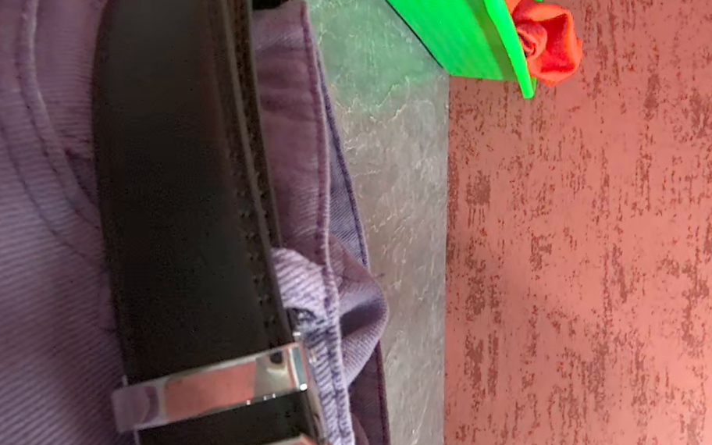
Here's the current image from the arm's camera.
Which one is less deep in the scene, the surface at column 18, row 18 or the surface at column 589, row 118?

the surface at column 18, row 18

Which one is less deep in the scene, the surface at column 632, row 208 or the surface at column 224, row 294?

the surface at column 224, row 294

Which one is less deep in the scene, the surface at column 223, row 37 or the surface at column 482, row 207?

the surface at column 223, row 37

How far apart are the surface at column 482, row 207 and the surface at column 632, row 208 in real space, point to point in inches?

approximately 7 in

